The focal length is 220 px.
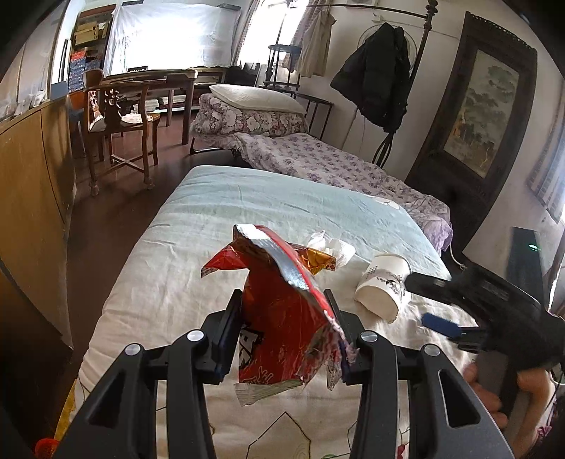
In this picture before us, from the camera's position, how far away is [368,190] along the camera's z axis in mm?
1030

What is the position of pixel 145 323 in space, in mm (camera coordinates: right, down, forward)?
(-118, 71, 150)

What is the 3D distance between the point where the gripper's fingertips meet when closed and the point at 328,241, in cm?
14.8

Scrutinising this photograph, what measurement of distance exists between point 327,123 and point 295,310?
2.017 meters

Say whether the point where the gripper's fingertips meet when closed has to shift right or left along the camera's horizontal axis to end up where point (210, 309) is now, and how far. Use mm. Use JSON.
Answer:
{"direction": "left", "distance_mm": 64}

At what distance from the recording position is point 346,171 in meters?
1.184

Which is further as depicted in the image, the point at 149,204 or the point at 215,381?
the point at 149,204

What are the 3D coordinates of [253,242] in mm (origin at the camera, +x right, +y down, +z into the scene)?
(-13, 1, 95)

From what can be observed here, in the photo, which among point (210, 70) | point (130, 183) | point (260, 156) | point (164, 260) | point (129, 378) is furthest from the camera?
point (210, 70)

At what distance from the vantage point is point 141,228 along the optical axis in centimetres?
89.8

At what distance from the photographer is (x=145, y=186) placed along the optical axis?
1165mm

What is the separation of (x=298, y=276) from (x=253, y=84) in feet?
10.552

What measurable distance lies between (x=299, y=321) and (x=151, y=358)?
6.2 centimetres

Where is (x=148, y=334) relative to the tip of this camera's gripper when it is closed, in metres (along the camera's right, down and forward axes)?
(-0.112, 0.044, 0.012)

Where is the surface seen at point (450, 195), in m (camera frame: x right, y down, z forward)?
(1.055, -0.283, 1.048)

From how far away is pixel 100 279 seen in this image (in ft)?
2.092

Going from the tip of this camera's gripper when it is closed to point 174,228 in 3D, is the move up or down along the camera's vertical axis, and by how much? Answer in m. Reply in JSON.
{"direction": "up", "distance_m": 0.049}

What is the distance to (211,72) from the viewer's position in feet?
8.267

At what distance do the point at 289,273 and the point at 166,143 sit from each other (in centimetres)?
224.7

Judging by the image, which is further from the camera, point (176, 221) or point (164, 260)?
point (176, 221)

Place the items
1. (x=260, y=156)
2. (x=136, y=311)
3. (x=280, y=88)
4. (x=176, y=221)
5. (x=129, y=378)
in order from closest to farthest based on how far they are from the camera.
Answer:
(x=129, y=378), (x=136, y=311), (x=176, y=221), (x=260, y=156), (x=280, y=88)

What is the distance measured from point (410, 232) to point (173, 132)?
2.568m

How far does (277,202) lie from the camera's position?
33.9cm

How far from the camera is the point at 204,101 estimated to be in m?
1.242

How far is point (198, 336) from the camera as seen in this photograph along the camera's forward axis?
2.83 inches

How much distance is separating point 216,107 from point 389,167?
4.224 ft

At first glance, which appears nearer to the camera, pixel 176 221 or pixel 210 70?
pixel 176 221
